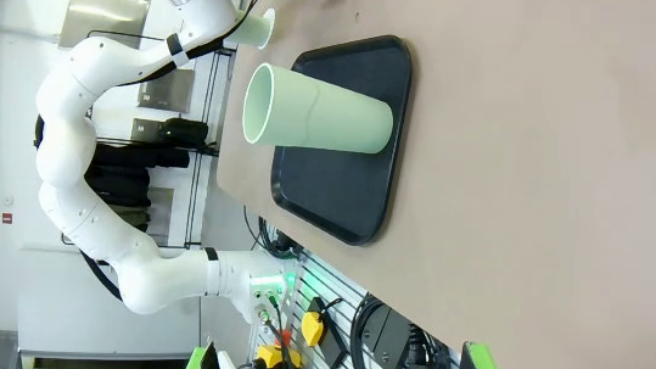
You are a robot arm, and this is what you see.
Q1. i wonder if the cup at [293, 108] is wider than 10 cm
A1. No

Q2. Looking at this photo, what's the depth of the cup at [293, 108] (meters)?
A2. Approximately 0.431 m

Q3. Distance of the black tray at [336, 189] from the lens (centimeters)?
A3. Approximately 61.0 cm

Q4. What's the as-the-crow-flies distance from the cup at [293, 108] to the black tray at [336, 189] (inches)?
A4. Approximately 7.7 in

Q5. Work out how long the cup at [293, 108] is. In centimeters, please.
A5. Approximately 17.1 cm

